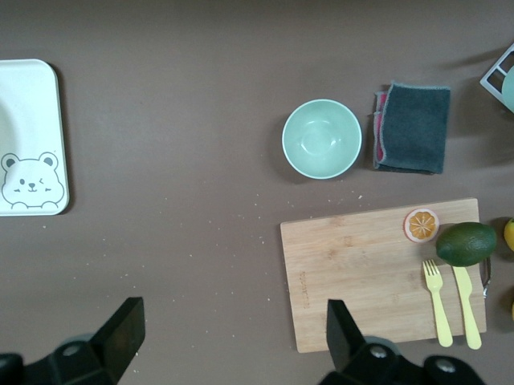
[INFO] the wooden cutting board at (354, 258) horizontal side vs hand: Right
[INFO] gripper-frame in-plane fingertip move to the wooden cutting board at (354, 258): Right 6.9 inches, down 3.6 inches
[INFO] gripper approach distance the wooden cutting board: 13.9 inches
